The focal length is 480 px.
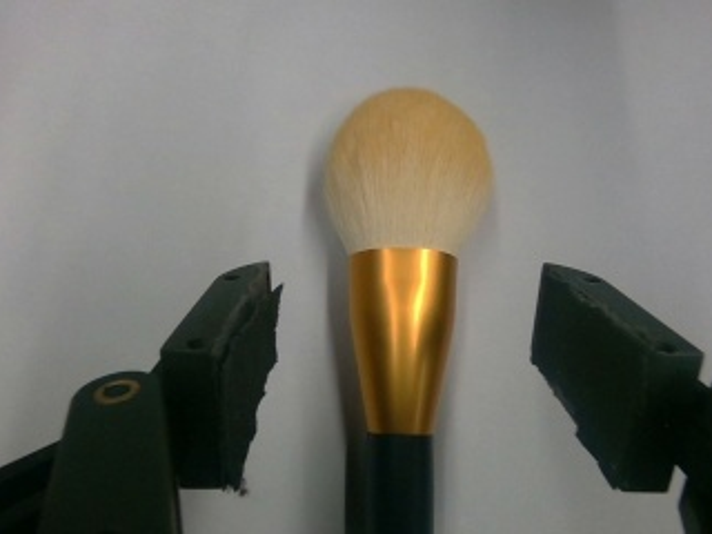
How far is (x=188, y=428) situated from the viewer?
0.226ft

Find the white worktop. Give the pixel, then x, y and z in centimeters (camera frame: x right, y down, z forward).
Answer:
(56, 134), at (-9.9, -4.4, 16.0)

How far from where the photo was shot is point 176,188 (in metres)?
0.155

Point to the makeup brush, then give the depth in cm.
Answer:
(406,268), 12.4 cm

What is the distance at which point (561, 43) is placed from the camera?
0.585 feet

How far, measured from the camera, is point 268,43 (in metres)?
0.173

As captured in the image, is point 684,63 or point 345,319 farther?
point 684,63

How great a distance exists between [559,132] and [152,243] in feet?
0.460

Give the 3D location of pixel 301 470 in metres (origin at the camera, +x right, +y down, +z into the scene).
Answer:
(-0.015, 0.055, 0.131)

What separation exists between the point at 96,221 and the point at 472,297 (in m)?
0.119

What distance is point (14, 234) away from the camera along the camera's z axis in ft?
0.488

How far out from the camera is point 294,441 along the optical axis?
0.133m

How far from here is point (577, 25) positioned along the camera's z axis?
18.1 centimetres

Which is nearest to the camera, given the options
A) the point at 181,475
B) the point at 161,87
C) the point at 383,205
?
the point at 181,475

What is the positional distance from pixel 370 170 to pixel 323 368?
0.057 meters

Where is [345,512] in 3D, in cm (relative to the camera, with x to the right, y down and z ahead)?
(-0.3, 6.5, 12.8)

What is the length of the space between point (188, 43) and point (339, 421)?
140mm

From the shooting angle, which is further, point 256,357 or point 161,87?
point 161,87

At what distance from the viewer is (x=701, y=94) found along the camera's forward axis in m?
0.174
